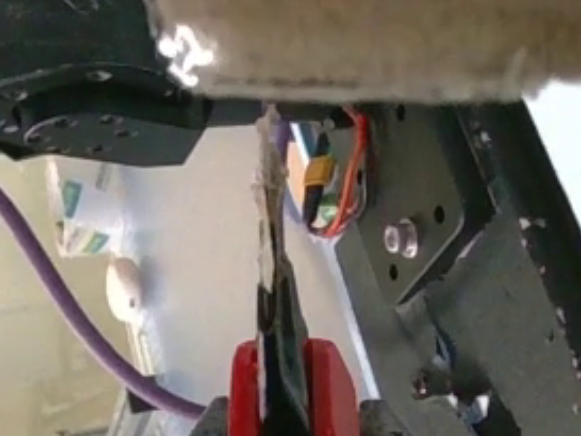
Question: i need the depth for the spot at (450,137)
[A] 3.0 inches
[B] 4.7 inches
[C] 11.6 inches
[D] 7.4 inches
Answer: [C]

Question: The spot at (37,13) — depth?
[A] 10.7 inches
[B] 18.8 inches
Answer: [A]

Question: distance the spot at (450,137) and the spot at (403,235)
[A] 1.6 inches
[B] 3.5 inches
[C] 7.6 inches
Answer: [A]

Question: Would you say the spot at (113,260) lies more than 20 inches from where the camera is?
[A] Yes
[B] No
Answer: [A]

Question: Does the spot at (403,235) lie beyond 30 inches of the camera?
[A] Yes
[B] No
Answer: [B]

